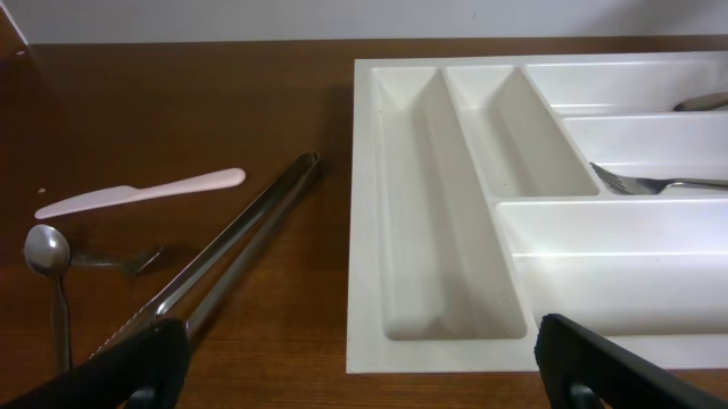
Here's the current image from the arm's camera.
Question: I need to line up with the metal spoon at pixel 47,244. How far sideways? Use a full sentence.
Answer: Lining my fingers up with the metal spoon at pixel 47,244 takes a sideways move of 23.2 cm to the left.

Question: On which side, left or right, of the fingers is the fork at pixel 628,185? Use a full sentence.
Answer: Aligning the TCP with the fork at pixel 628,185 requires a shift to the right.

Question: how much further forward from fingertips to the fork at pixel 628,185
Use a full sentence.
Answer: The fork at pixel 628,185 lies ahead of the gripper tips, along the gripper axis, by 22.8 cm.

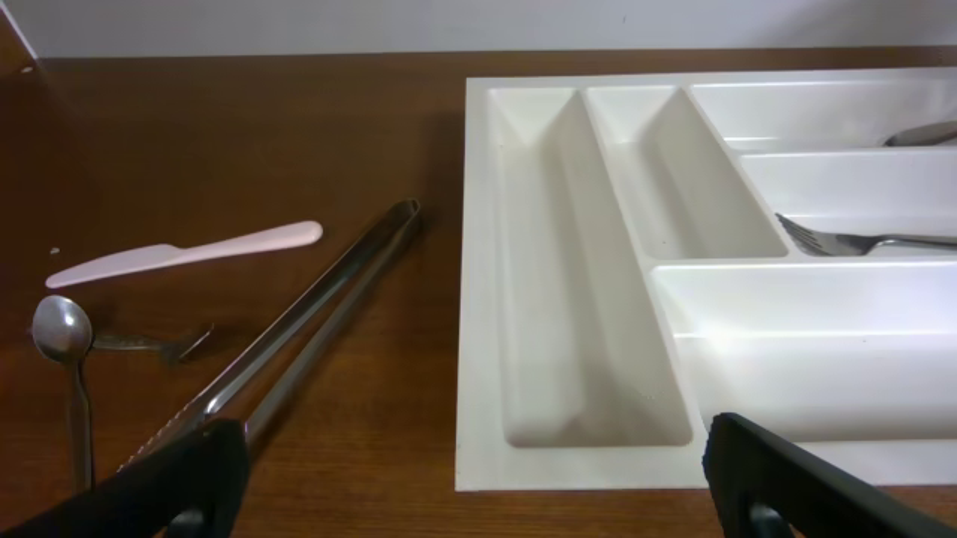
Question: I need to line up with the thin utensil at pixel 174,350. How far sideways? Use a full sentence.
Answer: Lining my fingers up with the thin utensil at pixel 174,350 takes a sideways move of 17.4 cm to the left.

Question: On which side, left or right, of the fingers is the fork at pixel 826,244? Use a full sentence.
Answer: Aligning the TCP with the fork at pixel 826,244 requires a shift to the right.

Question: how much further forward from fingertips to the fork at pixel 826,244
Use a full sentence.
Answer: The fork at pixel 826,244 lies ahead of the gripper tips, along the gripper axis, by 22.8 cm.

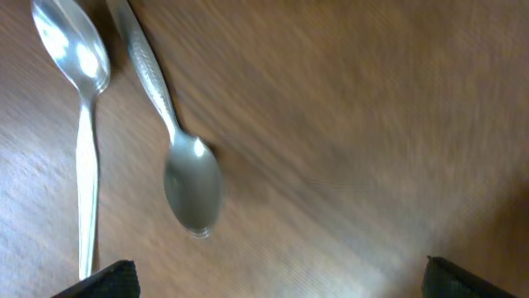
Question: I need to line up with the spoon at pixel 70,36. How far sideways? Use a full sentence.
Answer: Lining my fingers up with the spoon at pixel 70,36 takes a sideways move of 8.7 cm to the left.

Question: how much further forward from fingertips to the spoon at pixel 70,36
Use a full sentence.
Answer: The spoon at pixel 70,36 lies ahead of the gripper tips, along the gripper axis, by 6.4 cm.

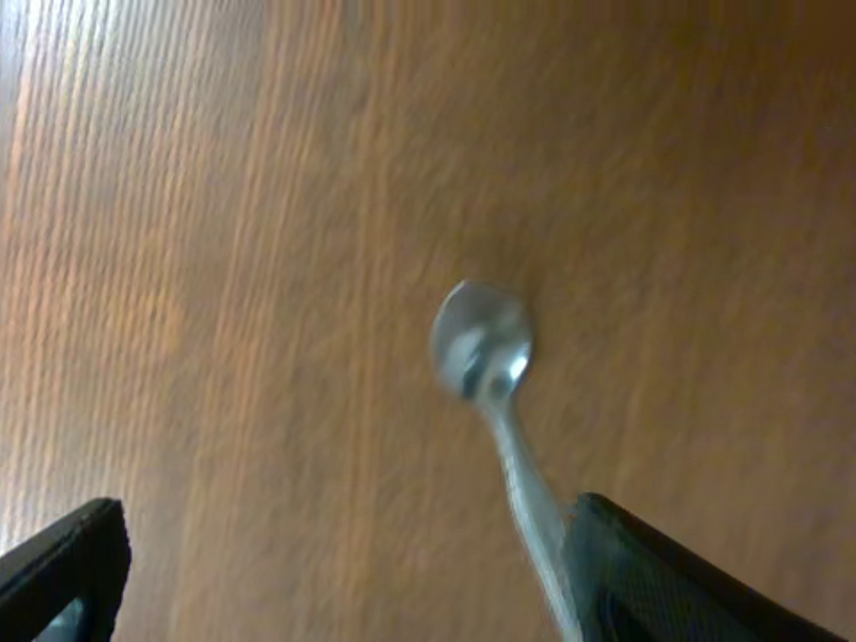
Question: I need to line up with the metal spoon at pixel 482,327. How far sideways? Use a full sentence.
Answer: Lining my fingers up with the metal spoon at pixel 482,327 takes a sideways move of 3.9 cm to the right.

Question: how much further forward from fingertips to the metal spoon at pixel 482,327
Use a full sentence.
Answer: The metal spoon at pixel 482,327 lies ahead of the gripper tips, along the gripper axis, by 8.1 cm.

